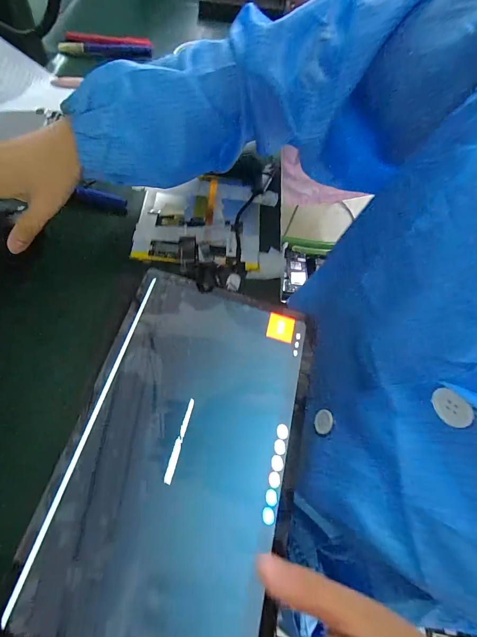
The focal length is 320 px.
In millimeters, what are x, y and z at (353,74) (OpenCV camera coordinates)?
(84, -182, 230)

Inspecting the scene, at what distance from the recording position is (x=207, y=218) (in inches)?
13.29

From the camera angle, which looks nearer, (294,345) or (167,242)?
(294,345)

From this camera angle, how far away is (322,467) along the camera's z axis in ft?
0.917

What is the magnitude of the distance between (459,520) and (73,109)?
1.143ft

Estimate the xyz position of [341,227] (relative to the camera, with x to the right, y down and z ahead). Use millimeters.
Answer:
(371, -347, 1198)

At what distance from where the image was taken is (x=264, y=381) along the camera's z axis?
26.0cm

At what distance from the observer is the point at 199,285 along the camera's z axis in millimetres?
275

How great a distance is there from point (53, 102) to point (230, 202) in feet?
0.990

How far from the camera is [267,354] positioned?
266 mm

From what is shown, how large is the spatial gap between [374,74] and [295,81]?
57 mm

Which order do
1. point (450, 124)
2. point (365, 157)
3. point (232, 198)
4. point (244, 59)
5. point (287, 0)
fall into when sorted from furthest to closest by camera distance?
point (287, 0) → point (232, 198) → point (365, 157) → point (244, 59) → point (450, 124)

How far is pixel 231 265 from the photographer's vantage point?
317mm

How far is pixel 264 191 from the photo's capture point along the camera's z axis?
1.194 ft

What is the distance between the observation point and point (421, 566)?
0.191 meters

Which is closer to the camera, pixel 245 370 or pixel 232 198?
pixel 245 370

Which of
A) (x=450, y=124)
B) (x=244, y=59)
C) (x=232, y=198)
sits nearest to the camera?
(x=450, y=124)

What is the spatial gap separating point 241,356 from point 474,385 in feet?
0.472

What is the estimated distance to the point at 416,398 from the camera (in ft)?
0.699

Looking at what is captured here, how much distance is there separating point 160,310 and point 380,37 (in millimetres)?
253

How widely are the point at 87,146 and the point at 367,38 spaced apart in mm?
220

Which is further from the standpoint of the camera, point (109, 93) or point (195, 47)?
point (195, 47)

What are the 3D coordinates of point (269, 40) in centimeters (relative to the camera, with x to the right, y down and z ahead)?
(2.4, -21.9, 23.3)
